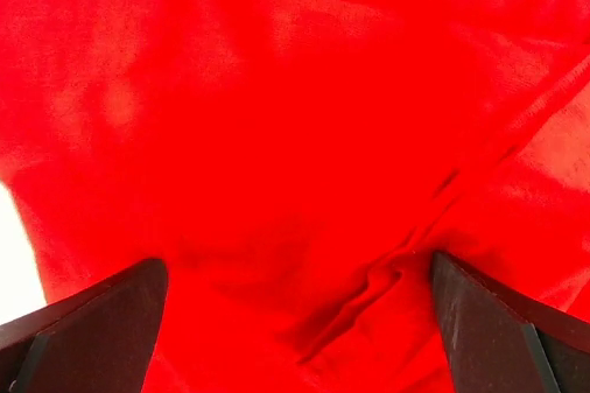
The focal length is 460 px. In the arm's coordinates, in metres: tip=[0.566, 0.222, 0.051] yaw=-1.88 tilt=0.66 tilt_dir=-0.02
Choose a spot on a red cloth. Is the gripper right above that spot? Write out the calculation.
Red cloth: pixel (286, 110)
Where the gripper would land: (297, 265)
Gap right in the image ≈ -0.002 m
Gap up in the image ≈ 0.050 m
Image right, in the arm's axes = (cos(yaw), sin(yaw)) = (cos(-1.88), sin(-1.88)) = (-0.304, -0.953)
Image up, in the arm's axes = (-sin(yaw), cos(yaw)) = (0.953, -0.304)
Move = gap right × image right + gap up × image up = -0.002 × (-0.304, -0.953) + 0.050 × (0.953, -0.304) = (0.048, -0.013) m
New position = tip + move = (0.566, 0.222) + (0.048, -0.013) = (0.614, 0.209) m
Length of the move = √(0.048² + (-0.013)²) = 0.050 m
Lined up (within 0.02 m)? 0.050 ≥ 0.02, so no
